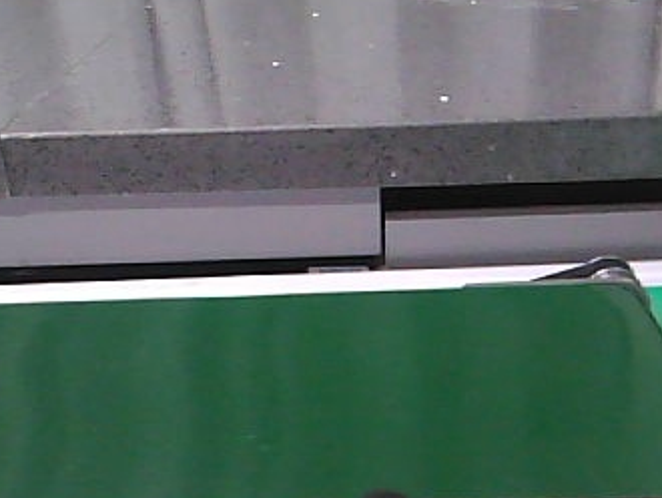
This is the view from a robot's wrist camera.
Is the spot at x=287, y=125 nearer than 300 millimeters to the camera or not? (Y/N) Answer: N
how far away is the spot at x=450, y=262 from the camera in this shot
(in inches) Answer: About 24.6 inches
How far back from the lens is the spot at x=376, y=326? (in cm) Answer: About 40.3 centimeters
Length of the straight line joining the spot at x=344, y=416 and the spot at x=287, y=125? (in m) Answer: About 0.274 meters
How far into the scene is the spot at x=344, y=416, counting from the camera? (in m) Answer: About 0.342 meters
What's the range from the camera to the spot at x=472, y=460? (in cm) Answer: About 31.3 centimeters
